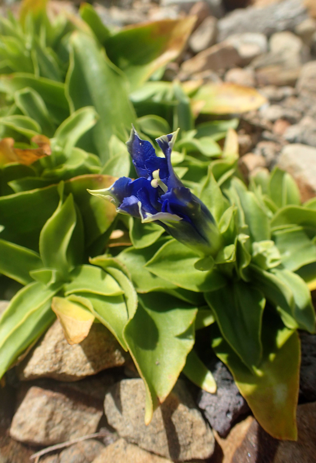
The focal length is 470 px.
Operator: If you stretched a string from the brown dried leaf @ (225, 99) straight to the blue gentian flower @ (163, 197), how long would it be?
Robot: 0.127 meters
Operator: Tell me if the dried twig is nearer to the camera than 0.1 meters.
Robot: No
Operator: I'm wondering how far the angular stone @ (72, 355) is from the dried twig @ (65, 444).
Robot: 0.030 meters
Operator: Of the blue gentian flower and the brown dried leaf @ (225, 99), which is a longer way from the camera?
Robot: The brown dried leaf
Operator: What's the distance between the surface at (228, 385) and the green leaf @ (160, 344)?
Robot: 0.028 meters
